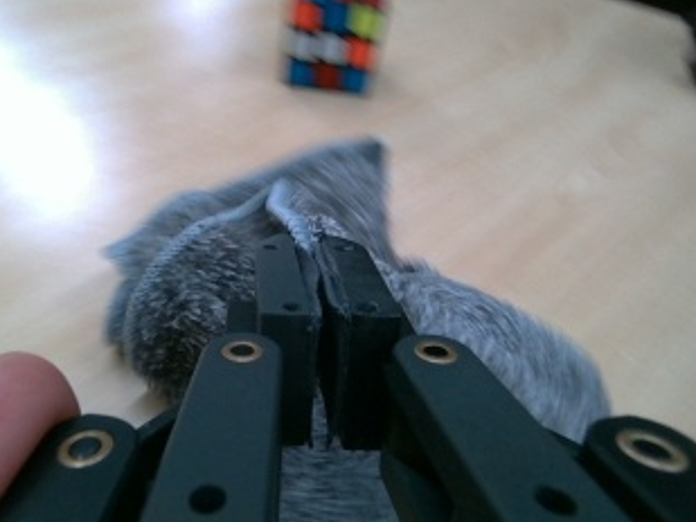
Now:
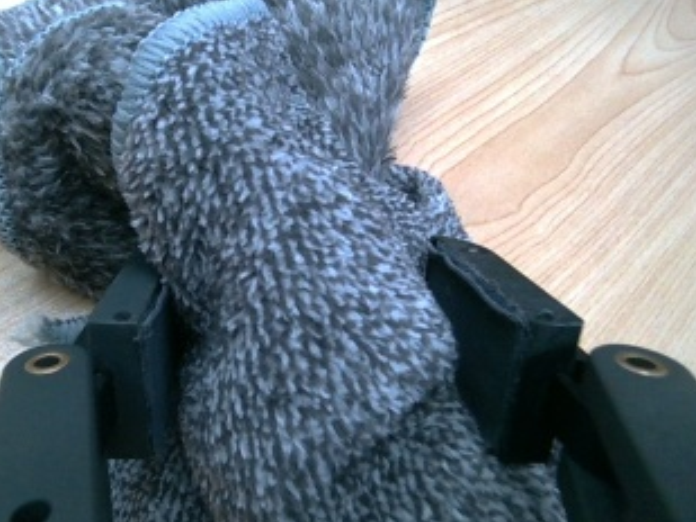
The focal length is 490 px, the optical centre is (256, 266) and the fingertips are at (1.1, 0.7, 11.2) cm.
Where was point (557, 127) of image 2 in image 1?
[510, 245]
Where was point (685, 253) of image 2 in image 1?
[614, 332]
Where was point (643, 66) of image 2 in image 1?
[574, 197]
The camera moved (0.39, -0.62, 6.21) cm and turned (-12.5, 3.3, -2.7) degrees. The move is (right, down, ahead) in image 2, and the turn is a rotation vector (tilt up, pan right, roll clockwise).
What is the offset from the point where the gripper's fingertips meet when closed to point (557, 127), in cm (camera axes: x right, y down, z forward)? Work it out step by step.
Same point in image 1: (510, 245)
Lens distortion: small
Without the rotation = (510, 245) rotated by (12.5, -3.3, 2.7) degrees = (485, 149)
Shift in x = 485 - 557 = -72 px
Pixels from centre = 485 - 256 = 229 px
Depth = (focal length · move right - pixels from centre · move ahead) / shift = (490 · 0.39 - 229 · 6.21) / (-72) = (191.1 - 1422.09) / (-72) = -1230.99 / (-72) = 17.1 cm
Right of the camera = (x - centre x) · depth / focal length = (557 - 256) · 17.1 / 490 = 10.5 cm
Down from the camera = (y - centre y) · depth / focal length = (127 - 266) · 17.1 / 490 = -4.9 cm
From the fingertips = (right, down, depth) - fingertips = (10.5, -4.9, 17.1) - (1.1, 0.7, 11.2) = (9.4, -5.6, 5.9) cm
Between the fingers? no
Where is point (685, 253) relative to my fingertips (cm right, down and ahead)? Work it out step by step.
Same point in image 1: (614, 332)
Lens distortion: small
Without the rotation = (614, 332) rotated by (12.5, -3.3, 2.7) degrees = (569, 240)
Shift in x = 569 - 685 = -116 px
Pixels from centre = 569 - 256 = 313 px
Depth = (focal length · move right - pixels from centre · move ahead) / shift = (490 · 0.39 - 313 · 6.21) / (-116) = (191.1 - 1943.73) / (-116) = -1752.63 / (-116) = 15.1 cm
Right of the camera ≈ 13.4 cm
Down from the camera ≈ -0.4 cm
From the fingertips = (right, down, depth) - fingertips = (13.4, -0.4, 15.1) - (1.1, 0.7, 11.2) = (12.3, -1.1, 3.9) cm
Between the fingers? no
